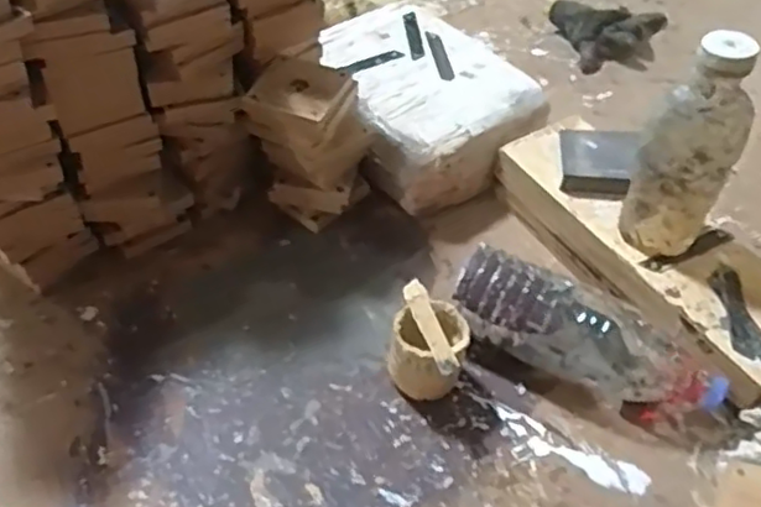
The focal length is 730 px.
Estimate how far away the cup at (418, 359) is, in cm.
66.8
